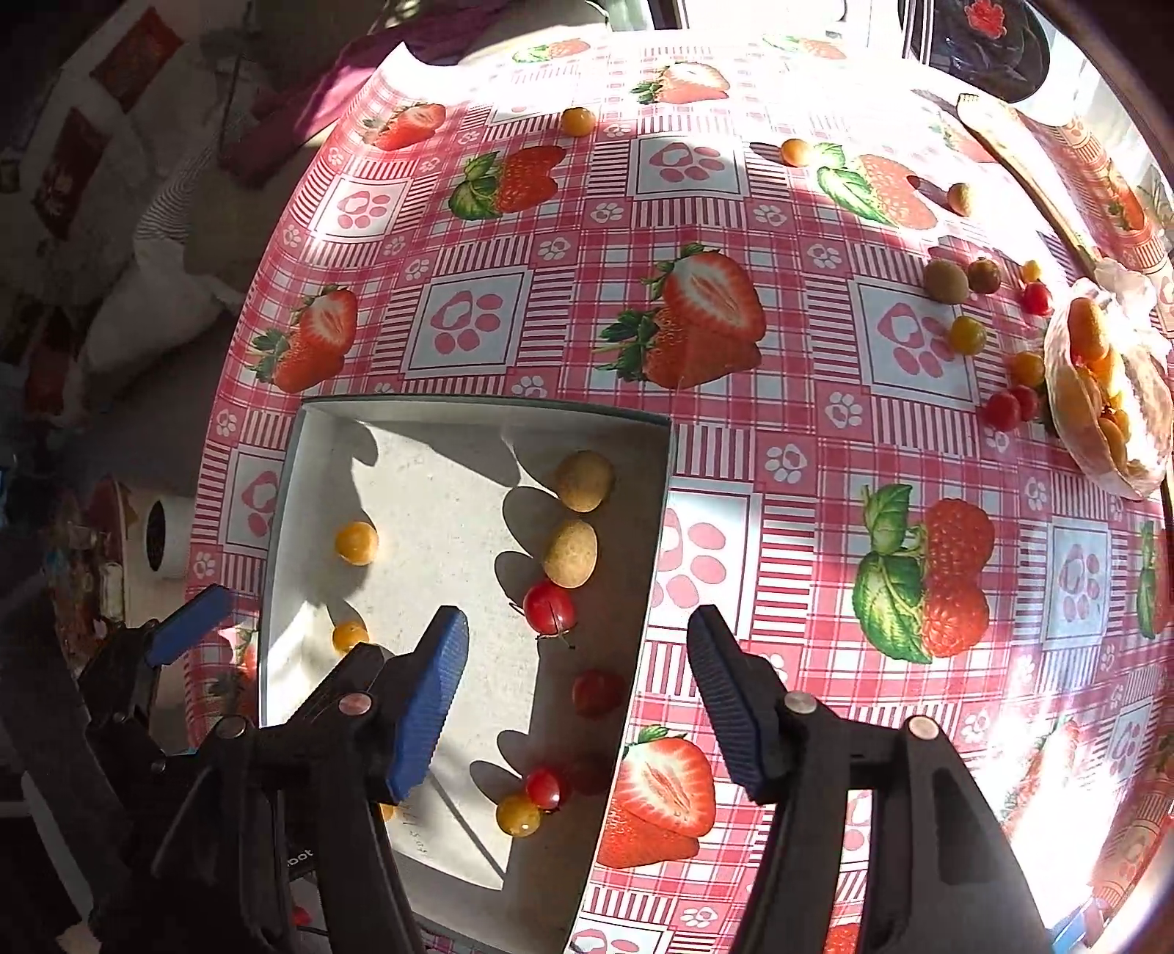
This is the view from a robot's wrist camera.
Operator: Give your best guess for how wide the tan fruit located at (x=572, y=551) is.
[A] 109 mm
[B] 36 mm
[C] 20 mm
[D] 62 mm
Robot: C
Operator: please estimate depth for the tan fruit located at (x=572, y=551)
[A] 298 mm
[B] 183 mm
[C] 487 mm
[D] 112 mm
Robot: B
